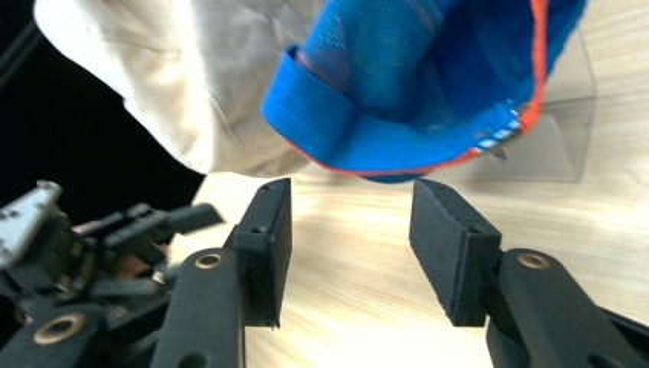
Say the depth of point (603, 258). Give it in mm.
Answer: 171 mm
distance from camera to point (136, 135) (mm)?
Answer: 1116 mm
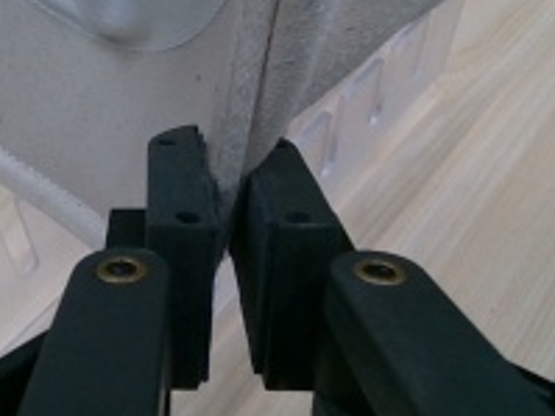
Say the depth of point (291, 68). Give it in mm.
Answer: 91 mm
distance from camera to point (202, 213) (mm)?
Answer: 85 mm
